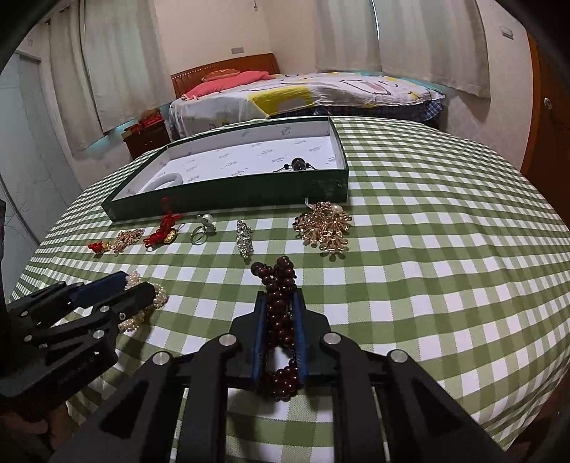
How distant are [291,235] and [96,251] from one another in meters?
0.242

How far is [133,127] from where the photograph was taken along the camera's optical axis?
157.8cm

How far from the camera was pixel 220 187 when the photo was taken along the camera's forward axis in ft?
0.654

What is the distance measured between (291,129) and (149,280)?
12.35 inches

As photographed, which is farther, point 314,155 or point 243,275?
point 314,155

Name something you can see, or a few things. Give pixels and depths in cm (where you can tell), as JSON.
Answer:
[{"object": "dark red bead bracelet", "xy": [280, 285]}, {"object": "gold brooch", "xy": [324, 226], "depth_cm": 17.0}]

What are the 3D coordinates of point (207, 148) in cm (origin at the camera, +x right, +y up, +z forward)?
(-13.4, 18.4, 37.6)

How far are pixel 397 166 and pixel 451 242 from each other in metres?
0.140

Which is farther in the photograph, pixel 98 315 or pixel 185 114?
pixel 185 114

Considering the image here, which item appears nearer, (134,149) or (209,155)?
(209,155)

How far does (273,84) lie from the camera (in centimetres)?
82.1

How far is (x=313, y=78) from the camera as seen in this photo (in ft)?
3.315

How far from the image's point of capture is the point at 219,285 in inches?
5.99

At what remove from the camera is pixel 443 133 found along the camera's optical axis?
0.383 meters

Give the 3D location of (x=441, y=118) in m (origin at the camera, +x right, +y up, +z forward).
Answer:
(1.186, 0.912, 1.039)

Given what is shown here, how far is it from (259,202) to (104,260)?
7.81 inches

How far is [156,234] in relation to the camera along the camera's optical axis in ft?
0.641

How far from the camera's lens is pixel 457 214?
6.26 inches
